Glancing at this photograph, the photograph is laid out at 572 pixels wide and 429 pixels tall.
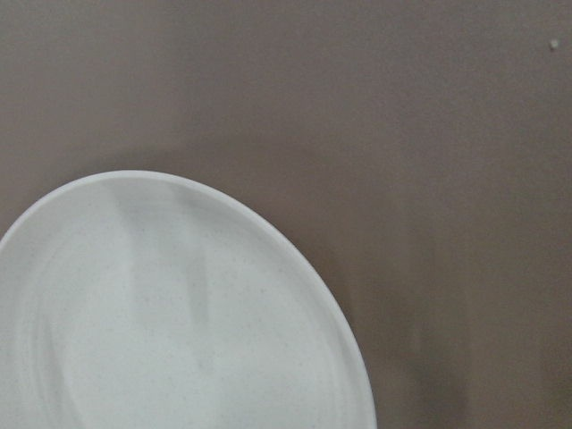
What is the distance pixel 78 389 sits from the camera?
217mm

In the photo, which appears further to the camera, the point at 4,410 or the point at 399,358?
the point at 4,410

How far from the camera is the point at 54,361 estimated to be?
21.8 centimetres

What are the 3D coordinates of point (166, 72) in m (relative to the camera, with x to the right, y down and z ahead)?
(-0.054, -0.064, 0.187)

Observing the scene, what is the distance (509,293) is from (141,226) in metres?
0.155

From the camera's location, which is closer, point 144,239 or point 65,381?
point 144,239

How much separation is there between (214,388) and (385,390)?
7.7 cm

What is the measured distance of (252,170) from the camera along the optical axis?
0.586ft

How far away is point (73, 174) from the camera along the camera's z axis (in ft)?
0.685

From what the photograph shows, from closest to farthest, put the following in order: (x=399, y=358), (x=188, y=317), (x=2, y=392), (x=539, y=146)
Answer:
1. (x=539, y=146)
2. (x=399, y=358)
3. (x=188, y=317)
4. (x=2, y=392)

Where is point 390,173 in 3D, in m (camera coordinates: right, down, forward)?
(0.040, -0.015, 0.161)

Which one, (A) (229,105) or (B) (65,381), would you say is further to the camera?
(B) (65,381)

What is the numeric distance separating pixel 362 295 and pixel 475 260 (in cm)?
4.5

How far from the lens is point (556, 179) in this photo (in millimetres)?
144

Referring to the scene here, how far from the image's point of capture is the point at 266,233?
0.155 metres

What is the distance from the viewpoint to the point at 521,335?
0.499 feet

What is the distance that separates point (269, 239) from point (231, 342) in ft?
0.190

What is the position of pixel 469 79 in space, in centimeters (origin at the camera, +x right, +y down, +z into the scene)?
(6.6, -4.8, 15.0)

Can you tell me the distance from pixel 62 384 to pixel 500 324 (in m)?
0.215

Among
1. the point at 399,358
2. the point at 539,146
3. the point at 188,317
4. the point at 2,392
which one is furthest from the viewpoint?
the point at 2,392

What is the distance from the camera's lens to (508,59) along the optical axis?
0.477 ft

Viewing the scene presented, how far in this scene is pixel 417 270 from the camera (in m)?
0.161

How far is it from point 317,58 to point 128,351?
164mm
